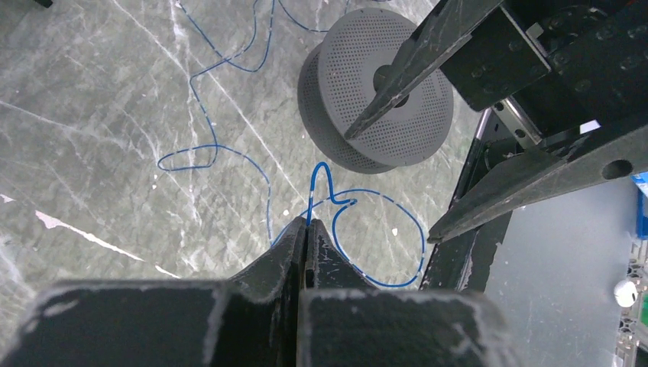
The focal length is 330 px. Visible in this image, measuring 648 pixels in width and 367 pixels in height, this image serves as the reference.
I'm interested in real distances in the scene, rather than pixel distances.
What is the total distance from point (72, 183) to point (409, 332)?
373mm

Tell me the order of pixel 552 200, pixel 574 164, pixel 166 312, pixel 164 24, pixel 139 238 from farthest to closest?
pixel 552 200 > pixel 164 24 > pixel 139 238 > pixel 574 164 > pixel 166 312

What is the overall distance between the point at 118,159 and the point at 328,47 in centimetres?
25.2

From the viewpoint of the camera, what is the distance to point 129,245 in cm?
32.5

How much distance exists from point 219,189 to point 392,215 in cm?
23.4

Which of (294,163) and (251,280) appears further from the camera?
(294,163)

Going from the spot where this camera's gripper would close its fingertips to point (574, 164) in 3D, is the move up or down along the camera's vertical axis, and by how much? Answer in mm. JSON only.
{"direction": "up", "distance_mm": 26}

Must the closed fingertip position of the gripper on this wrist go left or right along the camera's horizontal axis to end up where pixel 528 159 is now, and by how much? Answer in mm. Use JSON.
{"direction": "right", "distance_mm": 107}

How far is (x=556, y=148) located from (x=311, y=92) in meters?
0.285

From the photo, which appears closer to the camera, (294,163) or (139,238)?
(139,238)

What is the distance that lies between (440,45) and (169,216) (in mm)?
307

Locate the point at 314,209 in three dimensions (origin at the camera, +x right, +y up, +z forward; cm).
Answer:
(-1.1, -2.9, 41.3)

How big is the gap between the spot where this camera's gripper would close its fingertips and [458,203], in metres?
0.080

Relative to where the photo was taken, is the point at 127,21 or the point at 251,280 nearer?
the point at 251,280

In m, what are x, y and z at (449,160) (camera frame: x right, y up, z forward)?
(0.200, 0.039, 0.520)

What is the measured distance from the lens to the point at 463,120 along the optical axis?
1.781 ft

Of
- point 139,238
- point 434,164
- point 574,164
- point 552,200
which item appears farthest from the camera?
point 552,200

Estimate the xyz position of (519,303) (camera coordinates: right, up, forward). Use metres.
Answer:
(0.327, -0.196, 0.545)

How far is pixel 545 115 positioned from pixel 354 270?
0.516ft

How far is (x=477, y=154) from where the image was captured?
543 mm

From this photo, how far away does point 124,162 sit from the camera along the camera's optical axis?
0.331m

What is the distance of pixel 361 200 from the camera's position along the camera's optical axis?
1.453ft

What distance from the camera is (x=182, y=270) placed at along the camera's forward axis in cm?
34.2

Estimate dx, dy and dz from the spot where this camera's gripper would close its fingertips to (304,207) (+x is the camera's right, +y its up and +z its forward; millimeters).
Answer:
(-17, -10, 259)

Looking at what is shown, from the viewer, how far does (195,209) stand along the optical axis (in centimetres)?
35.4

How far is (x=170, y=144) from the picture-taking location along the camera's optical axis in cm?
35.1

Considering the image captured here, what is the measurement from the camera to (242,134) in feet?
1.265
